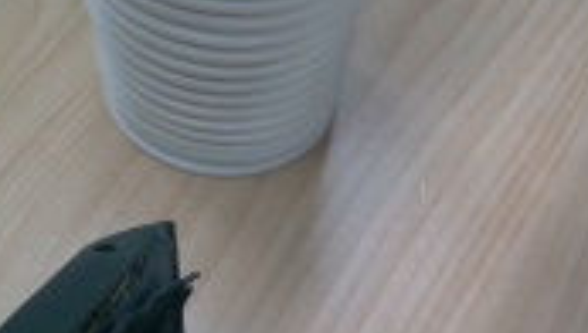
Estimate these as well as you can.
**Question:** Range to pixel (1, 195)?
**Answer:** 212 mm

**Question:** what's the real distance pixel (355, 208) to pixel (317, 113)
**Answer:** 30 mm

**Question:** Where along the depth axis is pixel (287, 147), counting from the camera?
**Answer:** 220 mm

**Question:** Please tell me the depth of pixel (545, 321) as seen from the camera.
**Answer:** 204 mm

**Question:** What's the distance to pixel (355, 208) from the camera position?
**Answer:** 220 mm

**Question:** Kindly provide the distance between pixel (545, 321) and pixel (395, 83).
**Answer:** 93 mm

